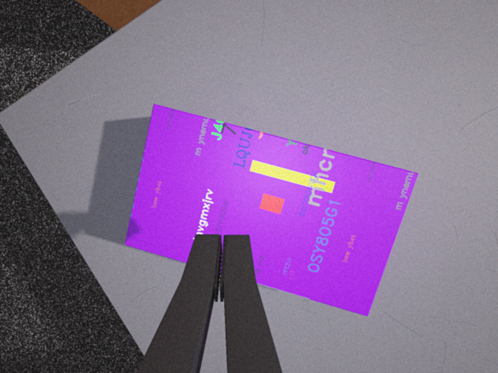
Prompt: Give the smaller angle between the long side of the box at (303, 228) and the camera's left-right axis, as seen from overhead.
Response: 15°

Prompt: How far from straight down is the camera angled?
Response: 9°

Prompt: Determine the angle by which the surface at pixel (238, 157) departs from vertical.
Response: 90°

